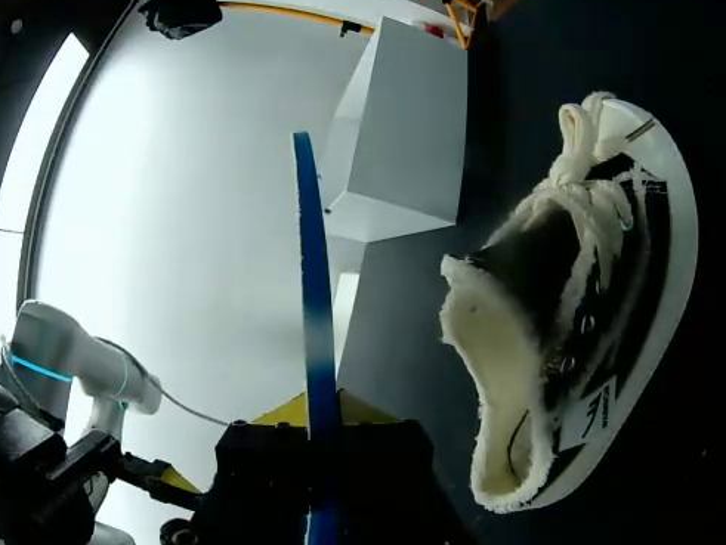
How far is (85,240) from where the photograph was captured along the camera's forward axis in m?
1.225

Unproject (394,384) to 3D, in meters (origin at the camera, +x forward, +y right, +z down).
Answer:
(0.433, 0.048, 0.162)

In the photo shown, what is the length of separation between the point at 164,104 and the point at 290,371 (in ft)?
5.444

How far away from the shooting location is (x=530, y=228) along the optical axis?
122 mm

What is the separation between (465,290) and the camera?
0.113 meters

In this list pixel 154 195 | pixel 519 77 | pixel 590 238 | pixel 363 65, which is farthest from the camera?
pixel 154 195

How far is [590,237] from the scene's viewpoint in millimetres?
103

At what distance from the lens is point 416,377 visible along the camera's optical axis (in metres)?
0.376

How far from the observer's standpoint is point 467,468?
232mm

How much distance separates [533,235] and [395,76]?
0.322m

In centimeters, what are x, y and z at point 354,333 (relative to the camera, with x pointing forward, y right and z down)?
(67.7, -1.9, 13.2)

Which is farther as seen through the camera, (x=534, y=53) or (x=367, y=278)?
(x=367, y=278)

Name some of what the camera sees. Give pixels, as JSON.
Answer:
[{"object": "thin blue sheet", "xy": [314, 272]}]

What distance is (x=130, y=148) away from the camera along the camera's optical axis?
1.269m

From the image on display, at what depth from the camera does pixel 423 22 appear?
5.151 feet

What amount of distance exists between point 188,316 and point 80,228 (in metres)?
0.873

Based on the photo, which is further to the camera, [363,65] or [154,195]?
[154,195]

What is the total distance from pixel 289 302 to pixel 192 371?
654mm
